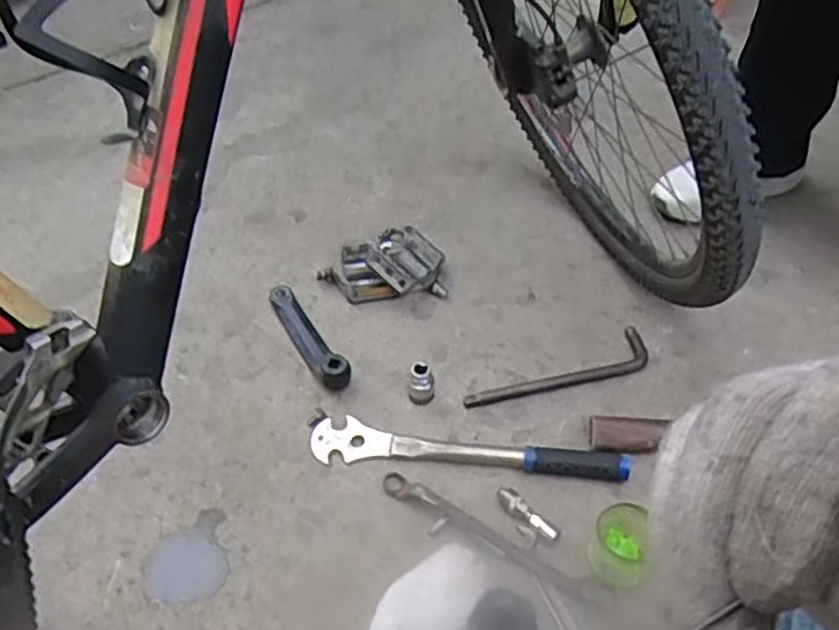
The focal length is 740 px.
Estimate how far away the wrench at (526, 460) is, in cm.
83.6
